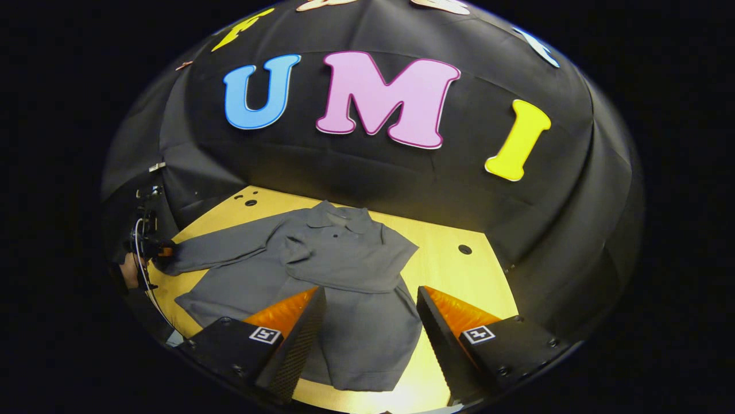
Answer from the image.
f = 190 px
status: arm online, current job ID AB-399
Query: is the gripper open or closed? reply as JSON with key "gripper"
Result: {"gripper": "open"}
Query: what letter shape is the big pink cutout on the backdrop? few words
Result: a capital M
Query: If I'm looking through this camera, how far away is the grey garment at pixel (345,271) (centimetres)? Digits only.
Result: 43.2
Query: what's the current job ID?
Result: The current job ID is AB-399.
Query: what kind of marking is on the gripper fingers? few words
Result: black and white square tags
